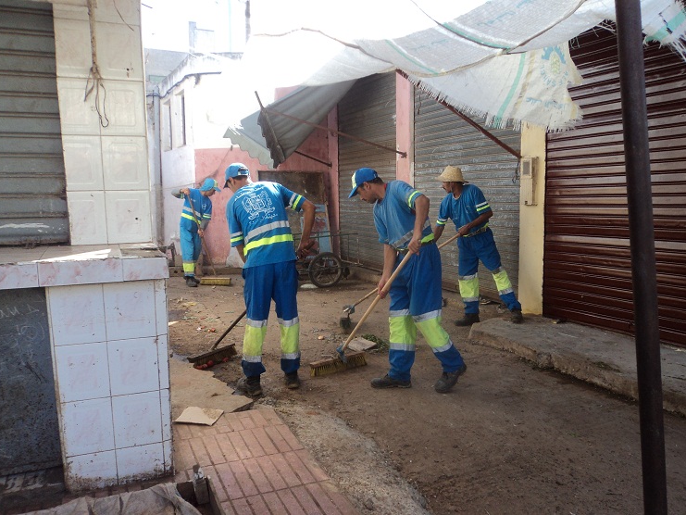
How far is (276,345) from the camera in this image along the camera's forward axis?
19.7ft

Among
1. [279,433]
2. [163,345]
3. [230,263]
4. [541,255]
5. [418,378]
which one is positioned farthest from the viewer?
[230,263]

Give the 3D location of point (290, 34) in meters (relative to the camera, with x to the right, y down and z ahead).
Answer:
(-0.43, -1.80, 4.18)

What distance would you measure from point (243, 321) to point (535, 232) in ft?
13.1

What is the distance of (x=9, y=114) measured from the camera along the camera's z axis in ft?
9.07

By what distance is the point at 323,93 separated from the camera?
9576 mm

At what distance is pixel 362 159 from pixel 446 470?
8250 millimetres

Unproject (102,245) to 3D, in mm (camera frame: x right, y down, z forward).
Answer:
(-1328, -64, 2843)

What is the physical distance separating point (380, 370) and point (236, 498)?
9.26 feet

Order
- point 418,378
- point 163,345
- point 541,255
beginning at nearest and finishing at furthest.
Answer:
point 163,345 < point 418,378 < point 541,255

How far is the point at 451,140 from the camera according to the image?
8073 mm

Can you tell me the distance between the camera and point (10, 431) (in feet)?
8.07

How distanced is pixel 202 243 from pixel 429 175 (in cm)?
467

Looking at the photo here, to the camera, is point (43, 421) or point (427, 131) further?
point (427, 131)

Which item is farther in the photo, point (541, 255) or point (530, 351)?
point (541, 255)

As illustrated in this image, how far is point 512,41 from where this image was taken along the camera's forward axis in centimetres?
341

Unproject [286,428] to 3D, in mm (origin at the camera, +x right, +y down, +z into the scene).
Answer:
(-353, 1066, 3222)

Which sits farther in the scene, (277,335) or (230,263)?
(230,263)

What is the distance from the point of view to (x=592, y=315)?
577cm

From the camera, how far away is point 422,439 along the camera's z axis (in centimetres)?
363

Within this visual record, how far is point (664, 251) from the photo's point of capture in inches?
195

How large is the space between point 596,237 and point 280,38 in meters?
3.88

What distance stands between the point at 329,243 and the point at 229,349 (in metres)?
6.26
